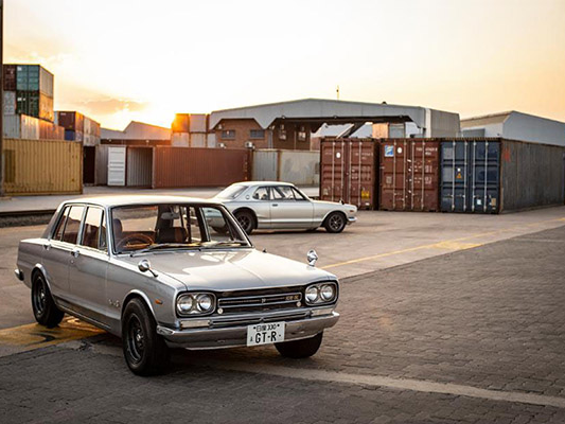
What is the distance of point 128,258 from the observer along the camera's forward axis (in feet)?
22.4

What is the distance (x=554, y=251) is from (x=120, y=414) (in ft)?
43.7

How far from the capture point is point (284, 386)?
6.00 meters

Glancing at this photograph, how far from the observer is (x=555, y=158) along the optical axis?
3999 cm

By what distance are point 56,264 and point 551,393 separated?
4.94 meters

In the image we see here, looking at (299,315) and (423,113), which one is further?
(423,113)

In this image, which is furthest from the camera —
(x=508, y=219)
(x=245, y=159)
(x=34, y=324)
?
(x=245, y=159)

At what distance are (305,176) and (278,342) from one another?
2182 inches

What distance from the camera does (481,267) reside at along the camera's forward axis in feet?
45.2

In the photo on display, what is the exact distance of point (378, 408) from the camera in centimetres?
540

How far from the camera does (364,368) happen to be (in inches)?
260

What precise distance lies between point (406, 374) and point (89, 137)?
2650 inches

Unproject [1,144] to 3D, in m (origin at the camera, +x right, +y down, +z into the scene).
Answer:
(-12.14, -2.91, 33.05)

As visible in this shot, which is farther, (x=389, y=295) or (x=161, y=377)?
(x=389, y=295)

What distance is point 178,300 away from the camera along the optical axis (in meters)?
5.90

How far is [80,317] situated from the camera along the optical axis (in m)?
7.47

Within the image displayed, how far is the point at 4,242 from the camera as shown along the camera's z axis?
17908mm

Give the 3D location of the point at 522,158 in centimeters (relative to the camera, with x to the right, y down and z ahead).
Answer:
(1063, -238, 3425)

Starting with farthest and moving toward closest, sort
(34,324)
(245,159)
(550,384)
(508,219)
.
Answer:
(245,159)
(508,219)
(34,324)
(550,384)

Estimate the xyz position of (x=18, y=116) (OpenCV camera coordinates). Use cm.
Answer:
(-1514, -550, 4385)

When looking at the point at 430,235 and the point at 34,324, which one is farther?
the point at 430,235

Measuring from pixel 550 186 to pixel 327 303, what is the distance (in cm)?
3541

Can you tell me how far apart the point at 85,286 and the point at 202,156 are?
4773cm
